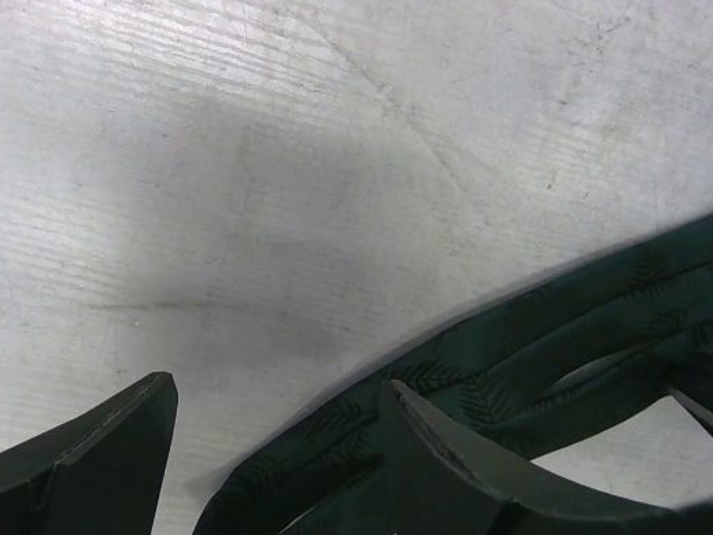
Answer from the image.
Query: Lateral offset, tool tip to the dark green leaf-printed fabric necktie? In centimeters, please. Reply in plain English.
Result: 0.7 cm to the right.
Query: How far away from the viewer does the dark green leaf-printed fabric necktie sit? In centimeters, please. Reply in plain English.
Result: The camera is 20.6 cm from the dark green leaf-printed fabric necktie.
